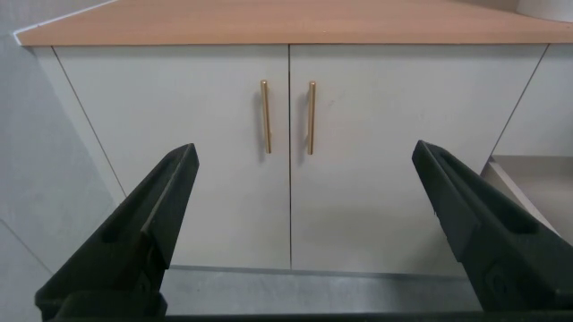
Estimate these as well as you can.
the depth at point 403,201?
64.1 cm
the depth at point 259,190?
63.8 cm
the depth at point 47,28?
47.8 cm
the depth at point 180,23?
47.8 cm
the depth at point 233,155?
57.9 cm
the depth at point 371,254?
77.1 cm
